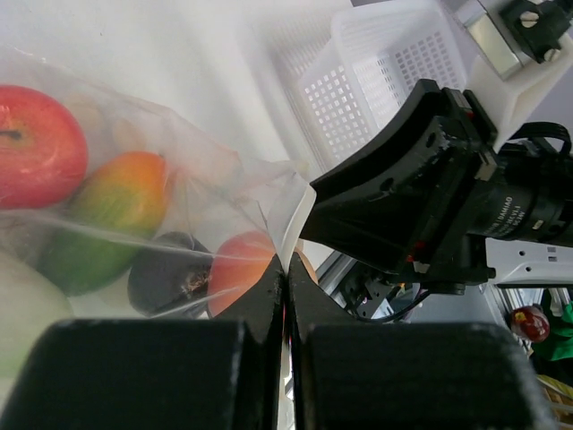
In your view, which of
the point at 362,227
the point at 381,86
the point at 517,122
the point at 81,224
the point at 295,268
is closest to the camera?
the point at 295,268

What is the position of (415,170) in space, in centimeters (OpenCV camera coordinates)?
(6.4, -2.4, 17.6)

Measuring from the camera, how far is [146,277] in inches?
11.21

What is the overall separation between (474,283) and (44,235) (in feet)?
1.424

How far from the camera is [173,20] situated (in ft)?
1.182

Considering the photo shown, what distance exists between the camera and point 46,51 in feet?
0.917

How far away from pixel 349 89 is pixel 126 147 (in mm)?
240

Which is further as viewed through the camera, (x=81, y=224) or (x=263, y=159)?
(x=263, y=159)

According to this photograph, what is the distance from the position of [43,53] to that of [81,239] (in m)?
0.156

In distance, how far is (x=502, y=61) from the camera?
155mm

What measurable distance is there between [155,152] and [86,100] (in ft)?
0.224

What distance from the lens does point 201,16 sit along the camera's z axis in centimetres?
38.5

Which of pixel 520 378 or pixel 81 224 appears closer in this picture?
pixel 520 378

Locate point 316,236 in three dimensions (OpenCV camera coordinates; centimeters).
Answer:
(1.8, 1.3, 23.0)

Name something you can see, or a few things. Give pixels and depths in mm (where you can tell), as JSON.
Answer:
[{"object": "orange-and-green fruit", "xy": [121, 210], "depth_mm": 275}, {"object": "red apple", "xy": [36, 149], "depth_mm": 238}, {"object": "clear bag", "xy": [205, 170]}, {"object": "white slotted basket", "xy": [375, 90], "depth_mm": 590}]

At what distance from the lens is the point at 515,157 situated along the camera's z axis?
0.198m

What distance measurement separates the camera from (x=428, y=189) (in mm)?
184

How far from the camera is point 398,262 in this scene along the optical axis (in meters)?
0.218
